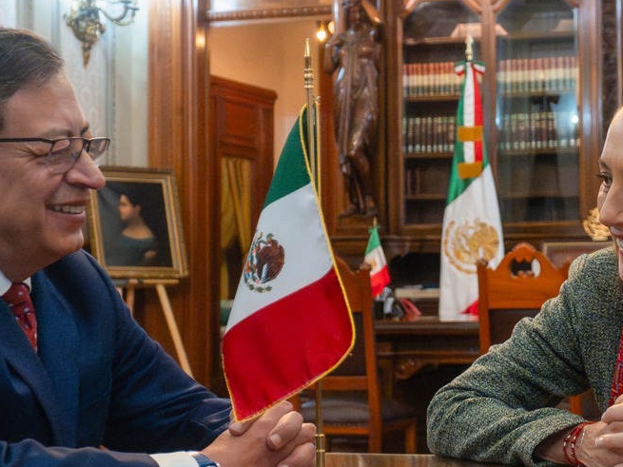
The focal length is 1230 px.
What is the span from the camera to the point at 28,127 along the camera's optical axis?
5.12 ft

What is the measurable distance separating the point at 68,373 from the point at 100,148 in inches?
12.9

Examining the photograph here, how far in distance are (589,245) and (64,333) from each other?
4.60 m

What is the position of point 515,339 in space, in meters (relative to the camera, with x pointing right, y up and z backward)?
(0.33, -0.17, -1.99)

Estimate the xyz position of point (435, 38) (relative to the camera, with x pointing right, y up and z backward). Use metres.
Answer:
(0.66, 1.04, -6.55)

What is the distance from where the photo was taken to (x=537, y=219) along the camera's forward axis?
6318 mm

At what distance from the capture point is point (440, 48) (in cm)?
655

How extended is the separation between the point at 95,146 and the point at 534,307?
2.38m

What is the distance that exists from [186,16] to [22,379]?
585 cm

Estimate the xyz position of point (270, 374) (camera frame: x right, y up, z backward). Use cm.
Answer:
(-4, -15, -135)

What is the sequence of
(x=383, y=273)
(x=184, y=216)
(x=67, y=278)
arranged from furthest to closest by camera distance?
(x=184, y=216)
(x=383, y=273)
(x=67, y=278)

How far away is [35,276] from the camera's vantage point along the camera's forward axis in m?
1.71

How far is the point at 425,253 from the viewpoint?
655 cm

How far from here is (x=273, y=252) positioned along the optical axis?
1.35 meters

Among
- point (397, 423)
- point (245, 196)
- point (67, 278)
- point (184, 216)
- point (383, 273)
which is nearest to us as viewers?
point (67, 278)

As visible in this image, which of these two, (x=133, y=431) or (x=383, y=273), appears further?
(x=383, y=273)

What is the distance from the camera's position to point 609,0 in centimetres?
623

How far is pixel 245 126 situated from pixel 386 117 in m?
2.41

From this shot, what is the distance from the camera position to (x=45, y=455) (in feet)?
4.29

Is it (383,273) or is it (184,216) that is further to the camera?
(184,216)

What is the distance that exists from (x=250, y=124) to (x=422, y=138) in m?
2.62

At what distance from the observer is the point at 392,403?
15.2 feet
